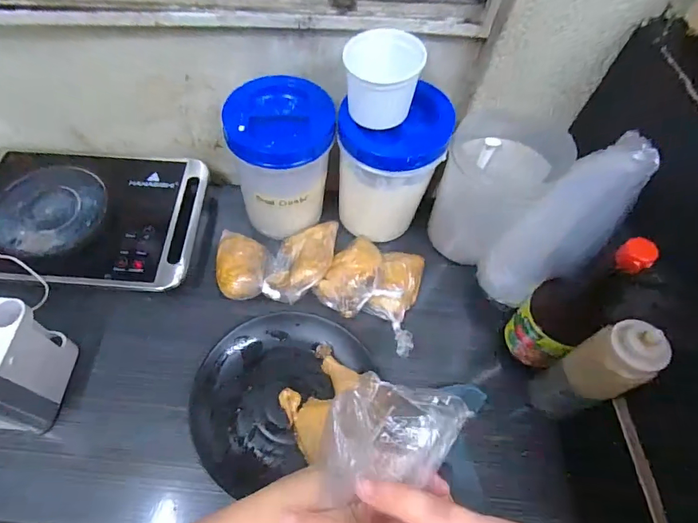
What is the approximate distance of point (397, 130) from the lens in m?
0.621

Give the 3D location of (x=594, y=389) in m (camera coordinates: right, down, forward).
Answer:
(0.294, 0.156, 0.548)

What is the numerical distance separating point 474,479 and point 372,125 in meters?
0.505

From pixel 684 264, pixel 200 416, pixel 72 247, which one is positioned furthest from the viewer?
pixel 72 247

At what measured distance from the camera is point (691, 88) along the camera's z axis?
1.630ft

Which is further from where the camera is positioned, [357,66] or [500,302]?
[500,302]

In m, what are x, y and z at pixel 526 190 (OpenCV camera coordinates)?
(0.238, -0.097, 0.605)

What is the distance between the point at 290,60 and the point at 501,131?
13.56 inches

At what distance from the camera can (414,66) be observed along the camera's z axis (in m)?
0.550

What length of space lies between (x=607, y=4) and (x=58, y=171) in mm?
885

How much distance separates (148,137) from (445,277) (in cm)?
62.7

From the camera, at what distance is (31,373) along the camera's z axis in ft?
1.616

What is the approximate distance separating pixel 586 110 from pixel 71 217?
84.1cm

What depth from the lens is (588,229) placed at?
0.535m

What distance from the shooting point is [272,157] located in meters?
0.618

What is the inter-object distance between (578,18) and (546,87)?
95 mm

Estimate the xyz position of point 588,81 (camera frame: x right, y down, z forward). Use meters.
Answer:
(0.340, -0.259, 0.648)

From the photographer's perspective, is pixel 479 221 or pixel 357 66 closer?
pixel 357 66

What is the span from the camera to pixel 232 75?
662 millimetres

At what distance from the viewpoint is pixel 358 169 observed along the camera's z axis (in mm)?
623

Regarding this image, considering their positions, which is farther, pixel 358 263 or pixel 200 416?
pixel 358 263

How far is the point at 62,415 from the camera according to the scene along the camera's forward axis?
597mm

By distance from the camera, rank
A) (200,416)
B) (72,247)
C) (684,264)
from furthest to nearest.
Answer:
(72,247), (200,416), (684,264)
